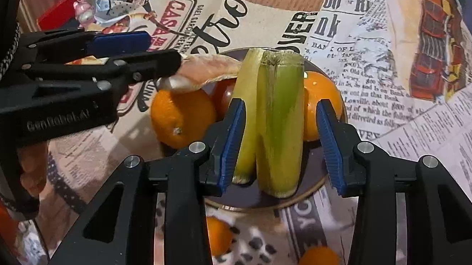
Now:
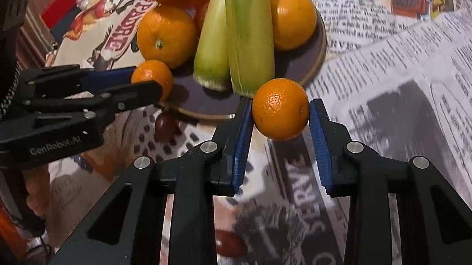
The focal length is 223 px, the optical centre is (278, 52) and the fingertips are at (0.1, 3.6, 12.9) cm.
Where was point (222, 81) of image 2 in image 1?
[246, 176]
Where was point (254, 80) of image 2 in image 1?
[283, 186]
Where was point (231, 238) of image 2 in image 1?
out of view
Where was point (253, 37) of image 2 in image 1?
[286, 148]
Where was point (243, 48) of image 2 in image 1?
[276, 158]
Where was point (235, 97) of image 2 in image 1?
[255, 186]
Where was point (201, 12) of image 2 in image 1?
[223, 94]
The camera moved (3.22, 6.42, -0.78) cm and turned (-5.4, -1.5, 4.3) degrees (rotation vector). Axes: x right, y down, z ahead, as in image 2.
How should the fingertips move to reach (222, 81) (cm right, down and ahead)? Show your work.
Same point in image 1: (246, 176)
Lens distortion: too large to triangulate
Estimated depth ≈ 17.9 cm
Right of the camera ≈ -4.7 cm
Down from the camera ≈ 2.4 cm
Offset = (right, down, depth) − fingertips = (-4.7, 2.4, 17.9) − (0.1, 3.6, 12.9) = (-4.8, -1.2, 5.0) cm
Between the fingers? no
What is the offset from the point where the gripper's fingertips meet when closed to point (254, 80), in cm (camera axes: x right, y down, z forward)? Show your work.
Same point in image 1: (283, 186)
Lens distortion: too large to triangulate
Estimated depth ≈ 16.3 cm
Right of the camera = (x − centre x) × depth ÷ focal length = (254 − 278) × 16.3 ÷ 223 = -1.8 cm
Down from the camera = (y − centre y) × depth ÷ focal length = (80 − 52) × 16.3 ÷ 223 = 2.0 cm
Offset = (right, down, depth) − fingertips = (-1.8, 2.0, 16.3) − (0.1, 3.6, 12.9) = (-1.9, -1.6, 3.4) cm
Between the fingers? no
